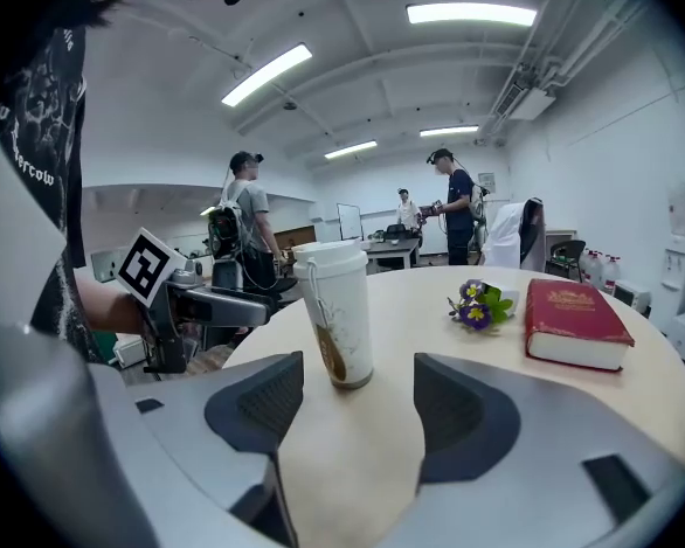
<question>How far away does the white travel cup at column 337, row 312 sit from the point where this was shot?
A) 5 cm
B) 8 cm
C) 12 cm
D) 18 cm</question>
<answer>D)</answer>
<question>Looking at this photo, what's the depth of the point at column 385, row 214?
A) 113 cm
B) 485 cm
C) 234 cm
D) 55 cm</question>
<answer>B)</answer>
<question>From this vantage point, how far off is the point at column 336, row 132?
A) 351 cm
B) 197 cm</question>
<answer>A)</answer>
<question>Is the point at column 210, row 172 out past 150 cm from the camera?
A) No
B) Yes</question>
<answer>B)</answer>
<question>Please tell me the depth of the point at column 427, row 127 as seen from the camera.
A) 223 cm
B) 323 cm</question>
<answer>B)</answer>
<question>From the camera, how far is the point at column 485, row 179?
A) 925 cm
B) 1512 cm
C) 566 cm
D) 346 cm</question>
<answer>D)</answer>
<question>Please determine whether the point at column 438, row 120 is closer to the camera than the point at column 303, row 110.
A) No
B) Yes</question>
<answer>A)</answer>
